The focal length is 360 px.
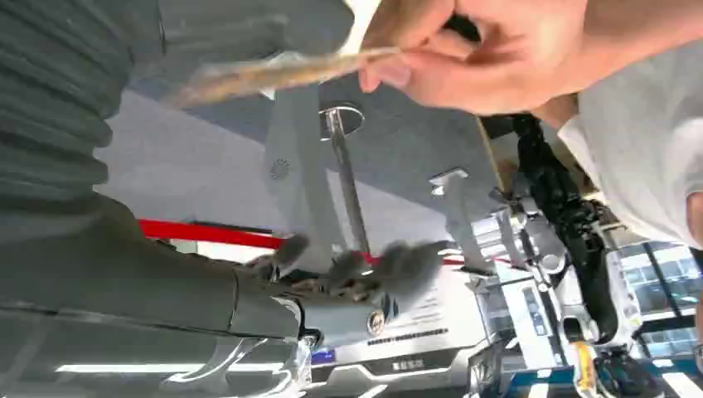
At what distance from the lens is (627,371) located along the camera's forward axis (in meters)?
1.626

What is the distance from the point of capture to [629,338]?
1604 millimetres

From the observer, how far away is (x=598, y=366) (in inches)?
65.31

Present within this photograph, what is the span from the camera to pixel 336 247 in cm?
138.7
